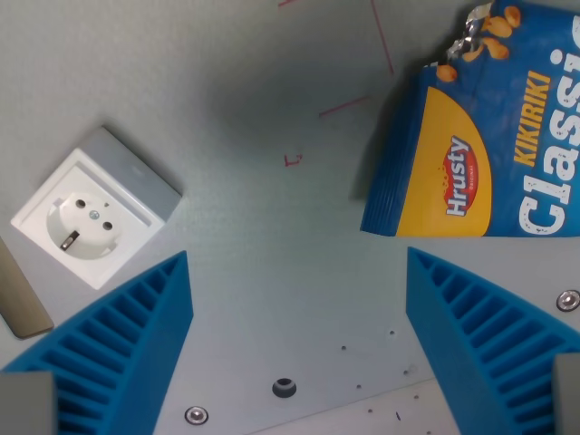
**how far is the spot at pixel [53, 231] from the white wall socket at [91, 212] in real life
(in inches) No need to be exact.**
1 in

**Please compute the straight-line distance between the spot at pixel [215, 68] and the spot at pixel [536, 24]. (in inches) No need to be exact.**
7 in

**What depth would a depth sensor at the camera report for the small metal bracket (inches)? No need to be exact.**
Small metal bracket not visible

